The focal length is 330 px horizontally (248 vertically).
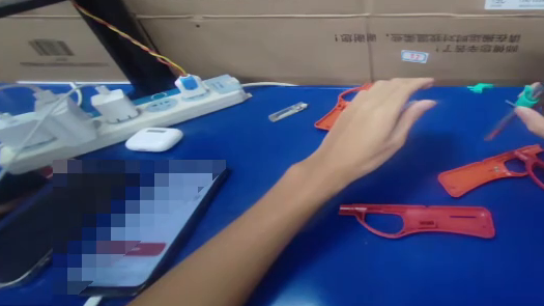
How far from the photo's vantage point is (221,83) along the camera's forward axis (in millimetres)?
583

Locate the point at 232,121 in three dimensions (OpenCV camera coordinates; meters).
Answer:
(-0.063, -0.069, 0.619)

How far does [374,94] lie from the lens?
0.319 metres

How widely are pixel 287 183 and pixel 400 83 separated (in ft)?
0.526

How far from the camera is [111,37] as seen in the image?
579 millimetres

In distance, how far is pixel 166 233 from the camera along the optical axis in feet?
1.356

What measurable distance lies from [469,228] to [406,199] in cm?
7.3

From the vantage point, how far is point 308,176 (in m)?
0.322

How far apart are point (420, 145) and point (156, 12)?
1.543ft

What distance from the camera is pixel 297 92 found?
59.8 cm

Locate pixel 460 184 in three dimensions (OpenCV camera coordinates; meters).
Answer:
(0.202, 0.055, 0.357)

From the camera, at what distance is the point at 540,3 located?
30.9 cm

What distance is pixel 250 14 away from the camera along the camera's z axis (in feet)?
1.580

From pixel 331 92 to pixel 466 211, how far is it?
13.79 inches

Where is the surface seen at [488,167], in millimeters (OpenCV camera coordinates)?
(244, 34, 360)

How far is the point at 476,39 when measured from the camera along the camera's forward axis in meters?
0.400
